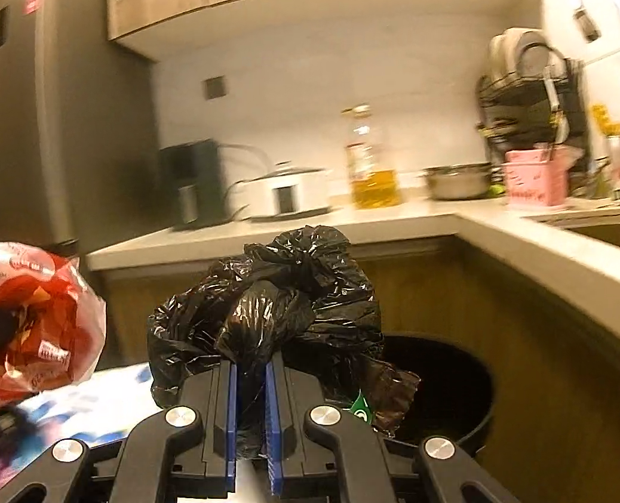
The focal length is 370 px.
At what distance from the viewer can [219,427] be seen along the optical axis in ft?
0.259

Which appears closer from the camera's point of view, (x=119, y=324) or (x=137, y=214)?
(x=119, y=324)

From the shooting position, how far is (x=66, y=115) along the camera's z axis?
826 mm

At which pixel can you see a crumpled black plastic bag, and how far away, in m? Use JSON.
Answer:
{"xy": [270, 307], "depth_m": 0.124}

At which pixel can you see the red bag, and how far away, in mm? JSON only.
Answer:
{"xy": [37, 319], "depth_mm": 136}

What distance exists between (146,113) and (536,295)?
140.9cm

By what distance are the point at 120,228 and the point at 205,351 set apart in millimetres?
1134

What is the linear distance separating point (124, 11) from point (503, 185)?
1.469 metres

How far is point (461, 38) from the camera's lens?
121.9 cm

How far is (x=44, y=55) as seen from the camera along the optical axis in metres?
0.710

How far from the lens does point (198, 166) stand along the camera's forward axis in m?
1.194

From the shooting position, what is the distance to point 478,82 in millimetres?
1252

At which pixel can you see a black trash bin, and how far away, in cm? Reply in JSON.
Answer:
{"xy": [461, 391], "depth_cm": 35.5}

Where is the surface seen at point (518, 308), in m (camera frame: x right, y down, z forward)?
(0.345, 0.089, 0.532)

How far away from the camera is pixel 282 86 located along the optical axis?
132.8cm

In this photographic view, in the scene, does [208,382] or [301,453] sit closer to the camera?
[301,453]

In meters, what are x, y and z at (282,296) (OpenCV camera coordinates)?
(-0.010, 0.016, 0.131)

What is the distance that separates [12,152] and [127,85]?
54.4 centimetres

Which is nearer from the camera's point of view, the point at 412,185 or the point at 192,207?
the point at 192,207

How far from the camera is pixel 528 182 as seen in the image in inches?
28.24
